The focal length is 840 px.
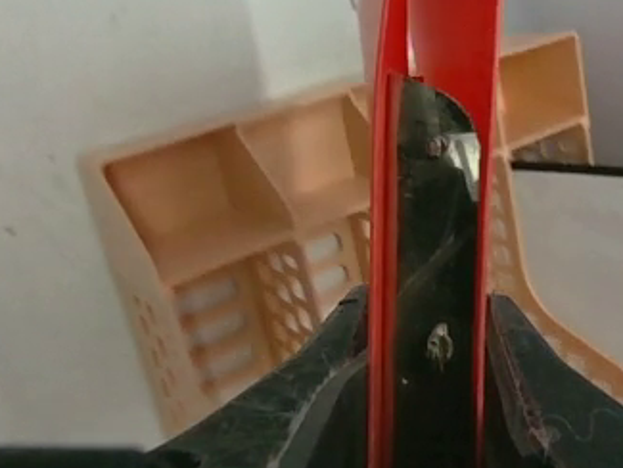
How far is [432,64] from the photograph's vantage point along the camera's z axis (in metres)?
0.108

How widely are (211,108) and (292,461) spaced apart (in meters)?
0.473

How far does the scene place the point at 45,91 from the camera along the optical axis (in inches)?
19.01

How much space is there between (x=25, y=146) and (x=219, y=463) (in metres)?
0.439

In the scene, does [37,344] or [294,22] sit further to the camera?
[294,22]

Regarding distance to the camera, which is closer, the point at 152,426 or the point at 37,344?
the point at 37,344

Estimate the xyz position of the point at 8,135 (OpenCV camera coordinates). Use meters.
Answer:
(-0.160, -0.054, 0.477)

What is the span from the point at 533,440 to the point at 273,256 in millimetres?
441

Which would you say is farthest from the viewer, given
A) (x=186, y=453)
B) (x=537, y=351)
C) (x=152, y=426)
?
(x=152, y=426)

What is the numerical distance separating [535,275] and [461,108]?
536 mm

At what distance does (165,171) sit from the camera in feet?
1.679

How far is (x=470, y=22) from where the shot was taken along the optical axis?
10.4 cm

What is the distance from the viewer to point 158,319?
0.464 metres

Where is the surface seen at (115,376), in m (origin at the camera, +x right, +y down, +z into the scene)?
(-0.115, 0.086, 0.531)

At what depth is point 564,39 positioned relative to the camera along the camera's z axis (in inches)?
22.00

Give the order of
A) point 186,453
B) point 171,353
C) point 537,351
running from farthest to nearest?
point 171,353
point 537,351
point 186,453

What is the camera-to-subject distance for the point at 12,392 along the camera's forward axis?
50.2cm

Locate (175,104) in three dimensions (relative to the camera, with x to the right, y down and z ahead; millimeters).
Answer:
(-80, -79, 520)

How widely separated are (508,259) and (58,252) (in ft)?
0.956

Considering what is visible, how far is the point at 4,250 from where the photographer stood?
0.487m

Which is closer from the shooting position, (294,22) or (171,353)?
(171,353)

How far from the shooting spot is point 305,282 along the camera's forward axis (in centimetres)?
49.3

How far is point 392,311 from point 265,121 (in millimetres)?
420
